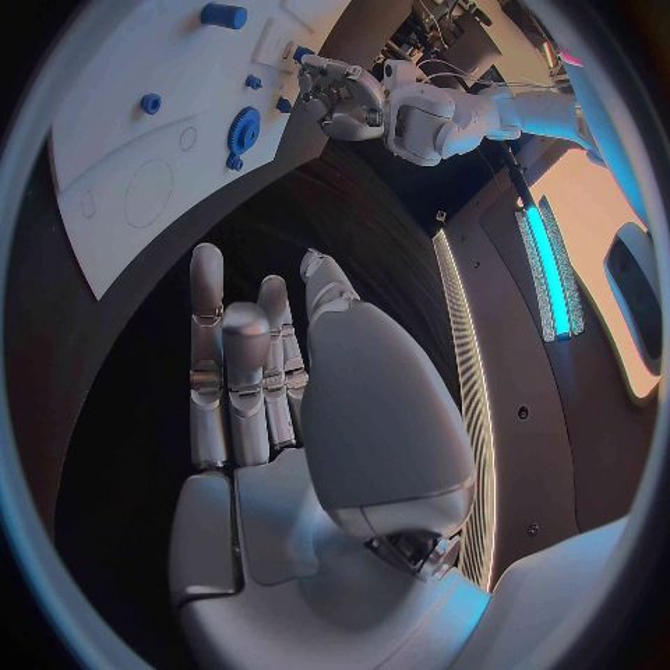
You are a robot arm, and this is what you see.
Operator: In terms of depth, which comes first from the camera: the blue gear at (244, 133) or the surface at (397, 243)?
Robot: The blue gear at (244, 133) sits closer.
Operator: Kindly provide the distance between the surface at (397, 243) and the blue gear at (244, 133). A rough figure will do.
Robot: roughly 1.7 m
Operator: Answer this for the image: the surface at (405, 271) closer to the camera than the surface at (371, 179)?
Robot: yep
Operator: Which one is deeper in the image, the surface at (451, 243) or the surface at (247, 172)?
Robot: That would be the surface at (451, 243).
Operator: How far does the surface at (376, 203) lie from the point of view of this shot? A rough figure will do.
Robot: 1.7 m or so.
